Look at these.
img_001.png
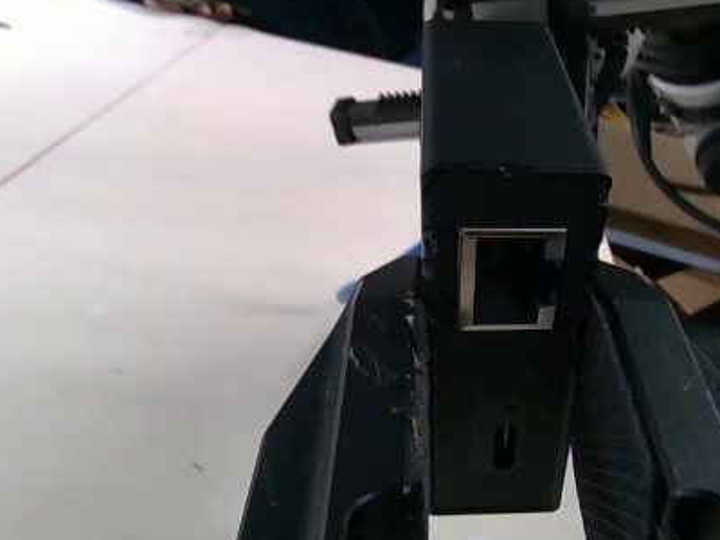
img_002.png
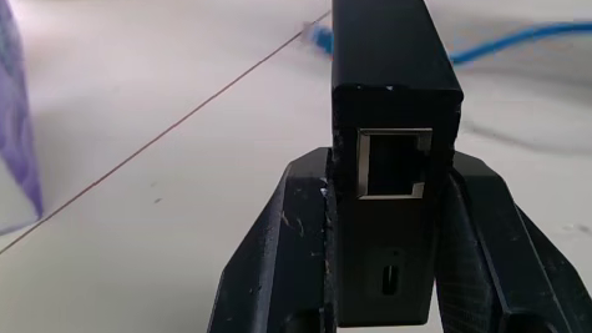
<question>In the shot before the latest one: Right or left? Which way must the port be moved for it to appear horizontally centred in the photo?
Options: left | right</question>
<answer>left</answer>
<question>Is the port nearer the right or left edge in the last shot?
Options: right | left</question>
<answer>right</answer>
